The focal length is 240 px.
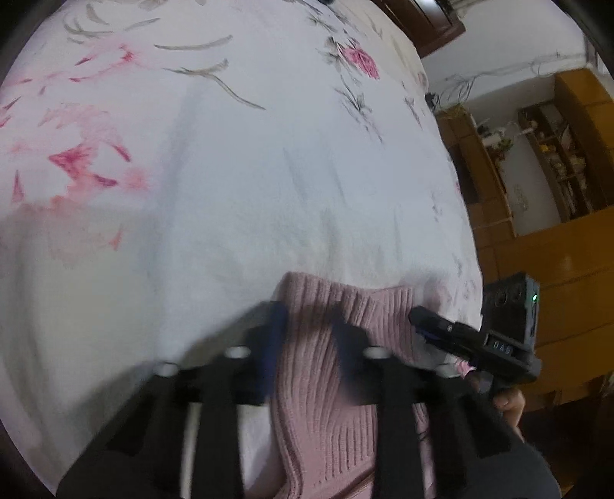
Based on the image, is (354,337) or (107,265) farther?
(354,337)

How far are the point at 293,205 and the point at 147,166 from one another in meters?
0.08

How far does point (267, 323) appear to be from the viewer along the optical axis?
3.97 inches

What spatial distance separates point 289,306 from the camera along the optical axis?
0.12 metres

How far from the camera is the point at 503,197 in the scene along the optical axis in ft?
3.98

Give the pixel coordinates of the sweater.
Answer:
[334,370]

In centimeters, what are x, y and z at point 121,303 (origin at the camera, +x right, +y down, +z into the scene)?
(-6.7, 1.8, 6.5)

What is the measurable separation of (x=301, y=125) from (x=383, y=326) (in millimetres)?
167

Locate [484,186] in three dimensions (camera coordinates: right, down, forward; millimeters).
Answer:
(1296, -493, 1324)

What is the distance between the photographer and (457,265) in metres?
0.35

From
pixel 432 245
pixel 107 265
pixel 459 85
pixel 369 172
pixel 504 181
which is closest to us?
pixel 107 265

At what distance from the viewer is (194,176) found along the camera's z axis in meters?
0.10

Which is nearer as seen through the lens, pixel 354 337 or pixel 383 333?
pixel 354 337

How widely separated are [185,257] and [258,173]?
0.205ft

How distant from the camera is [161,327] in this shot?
7.4 cm

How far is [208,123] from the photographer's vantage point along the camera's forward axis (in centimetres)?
10.4

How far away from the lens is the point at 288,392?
0.11 metres

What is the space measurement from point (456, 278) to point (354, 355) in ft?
1.11
